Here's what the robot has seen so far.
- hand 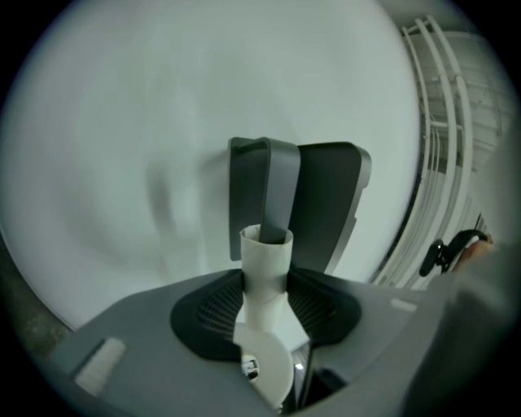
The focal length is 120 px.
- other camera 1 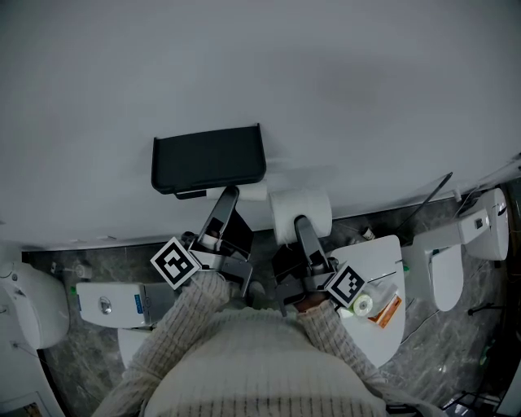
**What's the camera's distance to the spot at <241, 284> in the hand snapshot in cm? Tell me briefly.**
Close to 9 cm.

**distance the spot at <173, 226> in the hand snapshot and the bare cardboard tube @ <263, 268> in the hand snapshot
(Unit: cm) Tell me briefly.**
Around 10 cm.

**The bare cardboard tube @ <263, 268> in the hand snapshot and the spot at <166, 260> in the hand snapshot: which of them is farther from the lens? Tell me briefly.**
It would be the spot at <166, 260> in the hand snapshot.

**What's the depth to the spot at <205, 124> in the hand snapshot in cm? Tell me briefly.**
Somewhere near 10 cm.

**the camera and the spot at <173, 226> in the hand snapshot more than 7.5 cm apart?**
Yes

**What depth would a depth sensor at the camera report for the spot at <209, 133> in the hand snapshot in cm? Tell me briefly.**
10 cm.

